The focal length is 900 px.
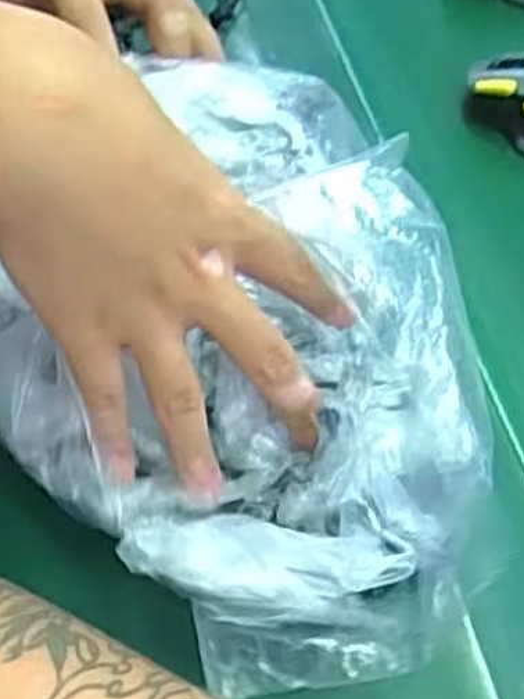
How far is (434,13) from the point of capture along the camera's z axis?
65.7 cm

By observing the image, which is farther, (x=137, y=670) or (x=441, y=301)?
(x=441, y=301)

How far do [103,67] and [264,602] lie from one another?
191 mm

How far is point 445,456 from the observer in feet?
1.193

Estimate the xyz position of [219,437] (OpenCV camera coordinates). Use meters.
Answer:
(-0.018, 0.038, 0.386)

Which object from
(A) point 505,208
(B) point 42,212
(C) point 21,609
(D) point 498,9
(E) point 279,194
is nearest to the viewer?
(B) point 42,212

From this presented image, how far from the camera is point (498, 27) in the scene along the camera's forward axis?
2.085ft

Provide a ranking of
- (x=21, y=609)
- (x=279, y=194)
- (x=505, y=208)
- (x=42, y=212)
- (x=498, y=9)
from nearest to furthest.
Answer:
1. (x=42, y=212)
2. (x=21, y=609)
3. (x=279, y=194)
4. (x=505, y=208)
5. (x=498, y=9)

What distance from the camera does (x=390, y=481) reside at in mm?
355

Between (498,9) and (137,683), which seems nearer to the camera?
(137,683)

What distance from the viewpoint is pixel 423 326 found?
0.357 metres

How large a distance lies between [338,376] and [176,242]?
104 millimetres

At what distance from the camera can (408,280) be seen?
13.86 inches

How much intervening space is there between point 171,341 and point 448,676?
0.173 metres

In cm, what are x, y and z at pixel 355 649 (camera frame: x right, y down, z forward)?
(3.5, 11.3, 33.1)

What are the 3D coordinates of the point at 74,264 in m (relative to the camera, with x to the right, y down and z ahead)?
(-0.062, -0.028, 0.300)

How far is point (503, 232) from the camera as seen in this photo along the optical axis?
506 millimetres

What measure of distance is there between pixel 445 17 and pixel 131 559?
0.484 m

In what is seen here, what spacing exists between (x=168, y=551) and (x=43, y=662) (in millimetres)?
57

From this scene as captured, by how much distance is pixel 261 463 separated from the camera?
1.233ft

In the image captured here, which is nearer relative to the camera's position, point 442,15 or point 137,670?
point 137,670

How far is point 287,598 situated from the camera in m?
0.326

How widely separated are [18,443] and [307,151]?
0.581 feet
